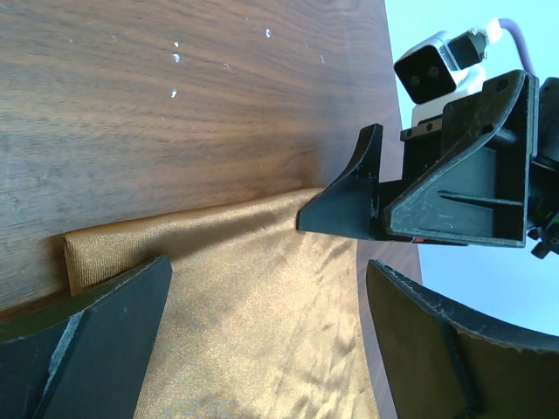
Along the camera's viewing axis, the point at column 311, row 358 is 25.2 cm out.
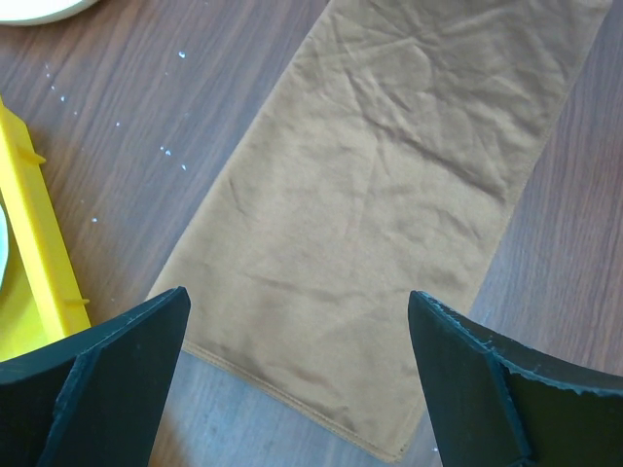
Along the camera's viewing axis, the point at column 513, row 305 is 32.0 cm out.
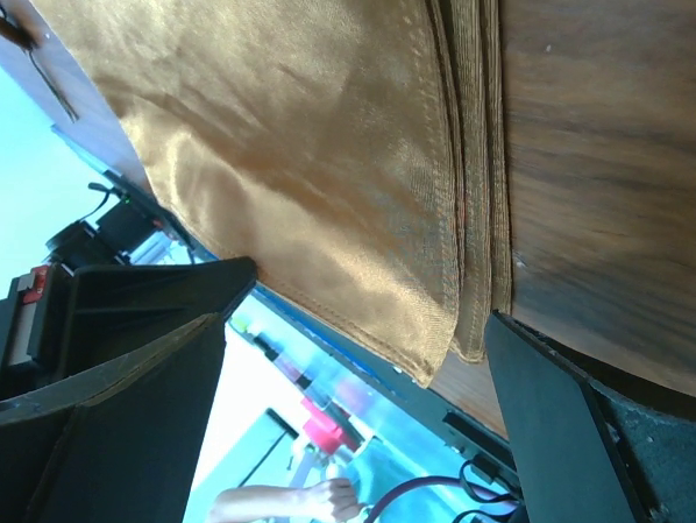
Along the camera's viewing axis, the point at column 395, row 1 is 9.1 cm out.
